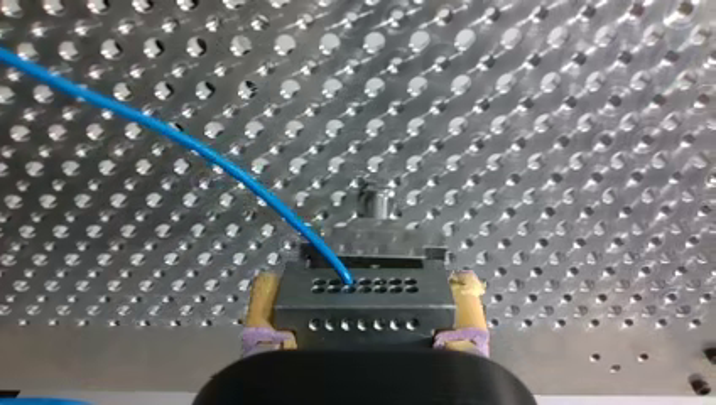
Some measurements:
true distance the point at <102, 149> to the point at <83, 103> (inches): 1.0
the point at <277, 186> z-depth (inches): 10.5
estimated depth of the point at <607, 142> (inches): 9.7
